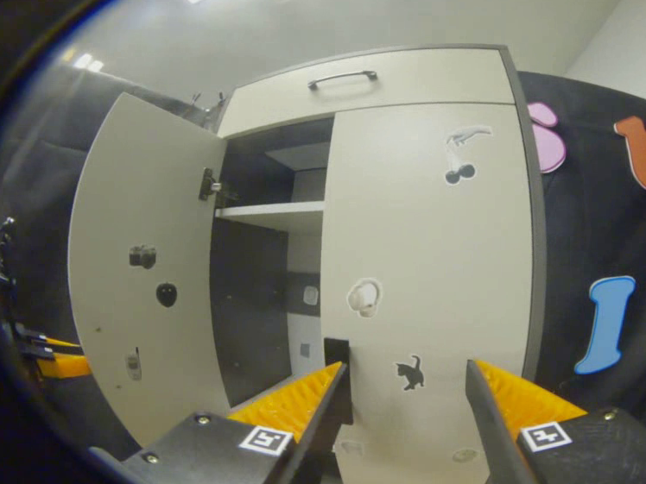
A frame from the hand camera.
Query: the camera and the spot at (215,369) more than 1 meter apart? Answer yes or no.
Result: No.
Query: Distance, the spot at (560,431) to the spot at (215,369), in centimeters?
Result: About 51.0 centimeters.
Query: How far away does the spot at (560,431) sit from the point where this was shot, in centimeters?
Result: About 4.3 centimeters.
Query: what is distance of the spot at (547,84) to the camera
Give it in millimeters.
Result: About 464 millimeters.
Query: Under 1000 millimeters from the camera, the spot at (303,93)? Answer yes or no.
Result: Yes.
